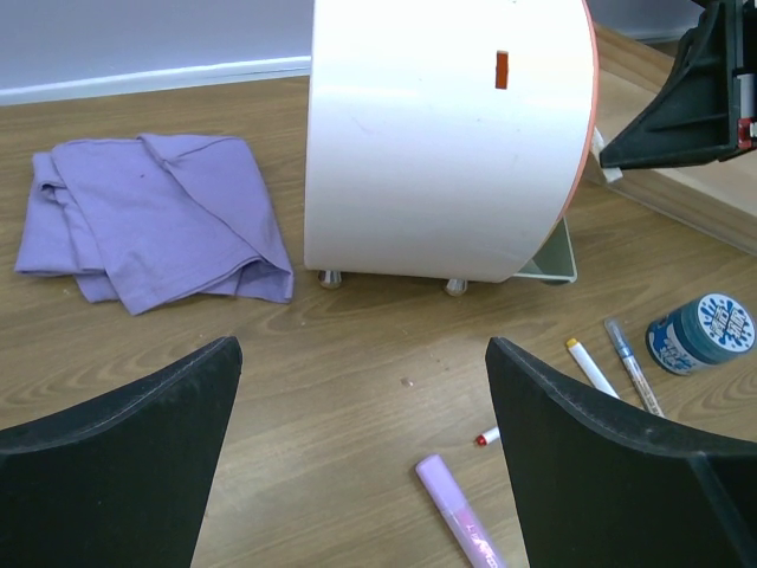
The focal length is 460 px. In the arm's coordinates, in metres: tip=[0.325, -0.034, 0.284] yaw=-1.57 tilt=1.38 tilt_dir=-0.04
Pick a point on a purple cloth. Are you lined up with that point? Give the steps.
Purple cloth: at (156, 219)
Spot straight below the gripper: (320, 466)
Gap right in the image ≈ -0.161 m
Gap up in the image ≈ 0.200 m
Image right, in the arm's axes = (cos(yaw), sin(yaw)) = (cos(-1.57), sin(-1.57)) = (0.001, -1.000)
Image up, in the arm's axes = (-sin(yaw), cos(yaw)) = (1.000, 0.001)
Move = gap right × image right + gap up × image up = -0.161 × (0.001, -1.000) + 0.200 × (1.000, 0.001) = (0.200, 0.161) m
Target = tip + move = (0.325, -0.034) + (0.200, 0.161) = (0.525, 0.127) m
Distance to move = √(0.200² + 0.161²) = 0.257 m
Lined up (within 0.02 m)? 0.257 ≥ 0.02, so no
